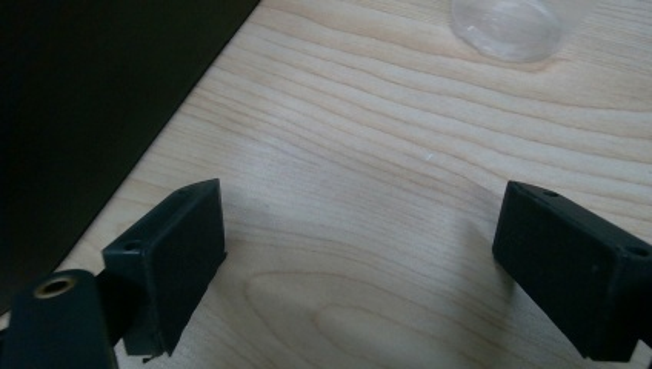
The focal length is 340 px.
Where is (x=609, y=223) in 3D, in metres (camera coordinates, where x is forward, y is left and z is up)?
(0.066, -0.057, -0.008)

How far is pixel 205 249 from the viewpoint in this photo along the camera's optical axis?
0.079m

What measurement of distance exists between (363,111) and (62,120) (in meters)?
0.091

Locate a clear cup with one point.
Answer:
[502, 25]

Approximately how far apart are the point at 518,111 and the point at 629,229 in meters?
0.052

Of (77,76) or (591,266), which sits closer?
(591,266)

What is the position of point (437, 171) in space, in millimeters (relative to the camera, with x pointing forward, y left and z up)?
(113, -38, 4)

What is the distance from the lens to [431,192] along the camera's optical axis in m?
0.109

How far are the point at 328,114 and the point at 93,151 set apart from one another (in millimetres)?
76

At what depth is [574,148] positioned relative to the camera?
11.7 centimetres

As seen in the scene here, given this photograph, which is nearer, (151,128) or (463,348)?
(463,348)

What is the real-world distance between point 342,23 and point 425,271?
0.111 metres

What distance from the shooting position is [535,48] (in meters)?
0.140

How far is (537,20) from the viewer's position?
0.484 ft

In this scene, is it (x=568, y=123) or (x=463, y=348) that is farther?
(x=568, y=123)

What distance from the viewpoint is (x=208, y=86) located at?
0.430ft

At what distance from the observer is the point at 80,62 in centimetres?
8.4

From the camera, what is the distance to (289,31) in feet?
0.477
